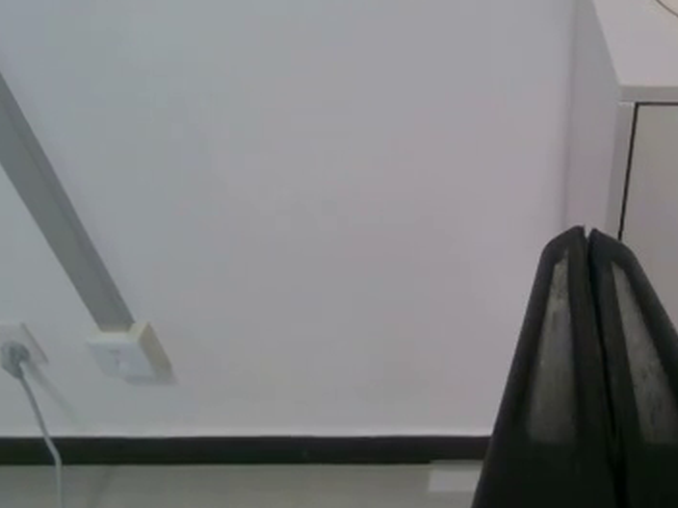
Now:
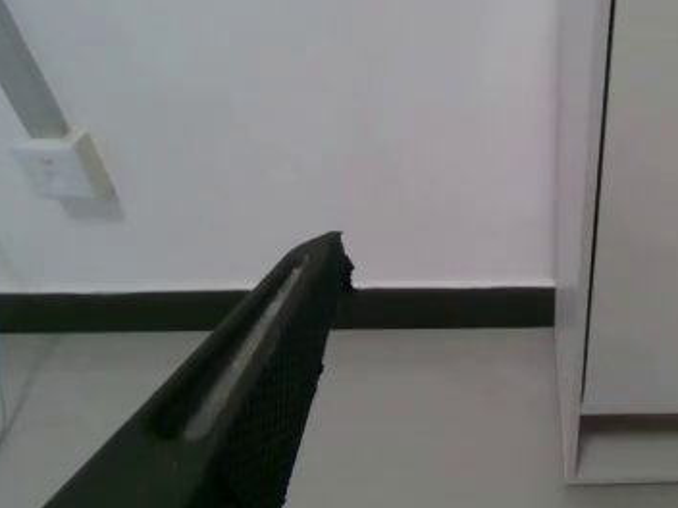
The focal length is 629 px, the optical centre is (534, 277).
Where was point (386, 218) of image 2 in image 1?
[404, 388]
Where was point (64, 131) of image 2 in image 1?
[129, 324]
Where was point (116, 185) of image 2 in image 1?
[171, 362]
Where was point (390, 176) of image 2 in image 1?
[410, 360]
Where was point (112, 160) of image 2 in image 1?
[169, 346]
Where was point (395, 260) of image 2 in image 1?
[411, 416]
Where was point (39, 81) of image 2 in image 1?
[111, 294]
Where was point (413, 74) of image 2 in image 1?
[434, 294]
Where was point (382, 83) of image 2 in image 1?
[407, 299]
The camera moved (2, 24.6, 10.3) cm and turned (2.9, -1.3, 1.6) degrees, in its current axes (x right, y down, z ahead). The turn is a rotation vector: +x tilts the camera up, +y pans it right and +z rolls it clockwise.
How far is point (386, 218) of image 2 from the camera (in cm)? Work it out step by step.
In image 1: (404, 388)
Lens distortion: small
Corrected for the turn = (404, 388) rotated by (-2.9, 1.3, -1.6) degrees = (421, 424)
Shift in y = 424 - 218 = 206 px
Pixels from centre = 424 - 277 = 147 px
Depth = (focal length * move down - pixels from centre * move ahead) / shift = (629 * 24.6 - 147 * 10.3) / 206 = (15473.4 - 1514.1) / 206 = 13959.3 / 206 = 67.8 cm
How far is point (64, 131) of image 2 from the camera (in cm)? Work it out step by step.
In image 1: (129, 324)
Lens distortion: too large to triangulate
Depth by eye ~ 59.9 cm
